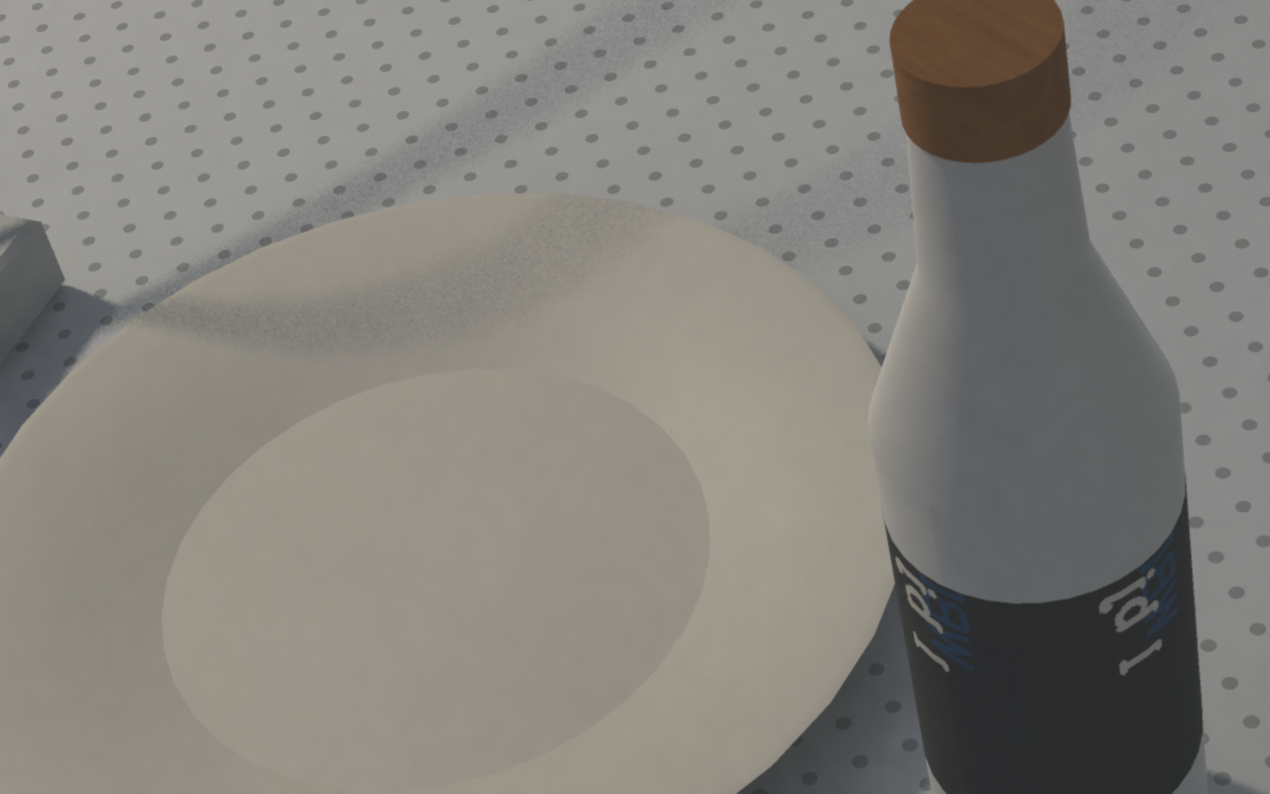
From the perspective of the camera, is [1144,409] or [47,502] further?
[47,502]

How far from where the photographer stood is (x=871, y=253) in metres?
0.834

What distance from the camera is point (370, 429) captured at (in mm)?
814

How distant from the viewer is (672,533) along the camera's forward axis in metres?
0.768

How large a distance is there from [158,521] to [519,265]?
0.121 meters

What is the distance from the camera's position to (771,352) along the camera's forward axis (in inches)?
31.19

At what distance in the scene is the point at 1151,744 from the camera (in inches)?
24.62

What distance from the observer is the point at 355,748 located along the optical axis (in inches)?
29.00

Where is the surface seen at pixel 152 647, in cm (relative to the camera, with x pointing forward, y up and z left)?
(77.1, -6.3, 12.2)

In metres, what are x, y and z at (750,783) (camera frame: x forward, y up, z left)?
(0.714, -0.090, -0.027)

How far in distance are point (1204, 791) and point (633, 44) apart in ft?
1.124

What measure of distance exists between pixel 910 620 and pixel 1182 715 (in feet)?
0.204

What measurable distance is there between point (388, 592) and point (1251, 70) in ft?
0.946

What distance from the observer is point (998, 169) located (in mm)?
530

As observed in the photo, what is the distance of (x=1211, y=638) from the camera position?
0.720 meters

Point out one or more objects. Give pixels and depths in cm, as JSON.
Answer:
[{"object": "plate", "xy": [446, 517], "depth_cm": 78.6}]

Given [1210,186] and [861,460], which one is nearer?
[861,460]

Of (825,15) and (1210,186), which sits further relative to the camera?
(825,15)
